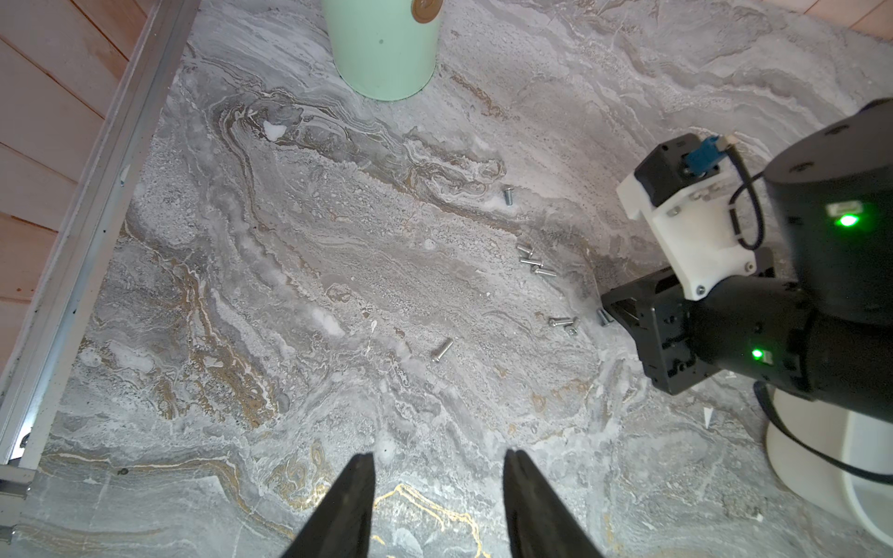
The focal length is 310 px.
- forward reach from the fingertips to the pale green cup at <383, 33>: 24.2 cm.
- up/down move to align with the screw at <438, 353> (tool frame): 8.5 cm down.
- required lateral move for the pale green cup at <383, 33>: Left.
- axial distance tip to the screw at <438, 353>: 15.6 cm.
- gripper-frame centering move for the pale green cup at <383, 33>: 4.4 cm left, 14.3 cm up.
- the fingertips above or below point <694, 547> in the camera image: Above.
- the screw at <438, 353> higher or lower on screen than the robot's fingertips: Higher.
